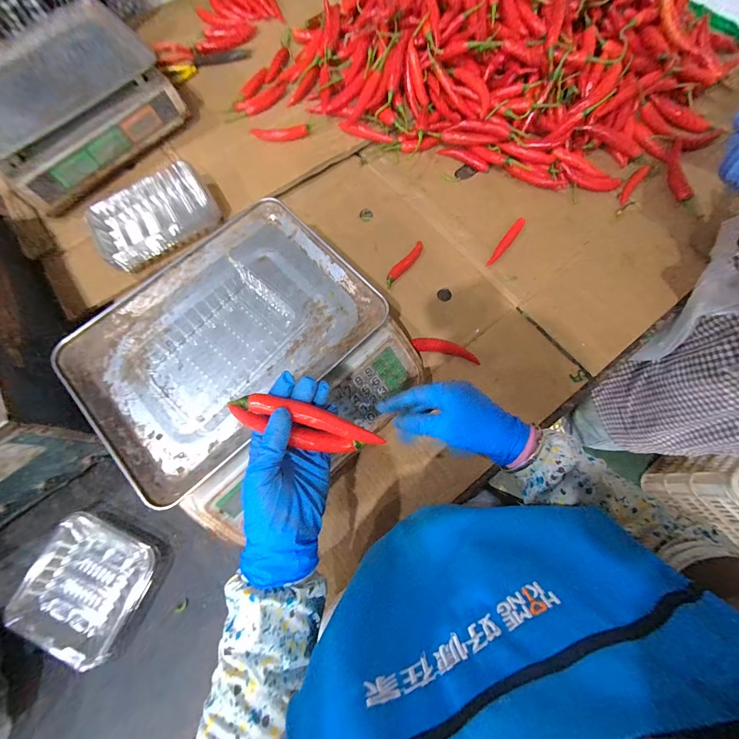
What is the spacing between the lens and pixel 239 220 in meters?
0.447

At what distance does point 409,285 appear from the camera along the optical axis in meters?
0.542

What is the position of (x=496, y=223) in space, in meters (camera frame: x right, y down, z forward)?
(0.212, -0.245, 0.573)

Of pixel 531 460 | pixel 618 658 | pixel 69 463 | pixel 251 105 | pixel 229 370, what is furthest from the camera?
pixel 251 105

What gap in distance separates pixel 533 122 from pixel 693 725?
2.485 ft

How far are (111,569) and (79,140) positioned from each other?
0.659m

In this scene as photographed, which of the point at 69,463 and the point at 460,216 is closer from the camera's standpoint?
the point at 69,463

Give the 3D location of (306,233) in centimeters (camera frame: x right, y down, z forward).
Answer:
(-8.0, -17.3, 43.4)

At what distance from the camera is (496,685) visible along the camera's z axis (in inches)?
6.51

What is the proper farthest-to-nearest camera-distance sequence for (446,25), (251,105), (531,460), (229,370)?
1. (251,105)
2. (446,25)
3. (229,370)
4. (531,460)

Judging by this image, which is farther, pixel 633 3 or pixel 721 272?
pixel 633 3

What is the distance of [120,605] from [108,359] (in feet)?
0.979

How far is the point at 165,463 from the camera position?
367 mm

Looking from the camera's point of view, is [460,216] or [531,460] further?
[460,216]

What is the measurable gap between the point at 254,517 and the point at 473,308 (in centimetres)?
41.9

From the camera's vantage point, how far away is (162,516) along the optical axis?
0.450 m

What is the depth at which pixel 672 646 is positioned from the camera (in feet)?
0.495

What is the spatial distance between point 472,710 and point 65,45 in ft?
3.294

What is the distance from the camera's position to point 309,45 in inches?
26.36

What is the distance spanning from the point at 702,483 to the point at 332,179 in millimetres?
1243

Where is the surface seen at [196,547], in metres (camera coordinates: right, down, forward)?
(-0.226, 0.232, 0.448)

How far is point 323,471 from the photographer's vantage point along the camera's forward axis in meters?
0.323

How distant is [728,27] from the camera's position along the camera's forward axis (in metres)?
0.654
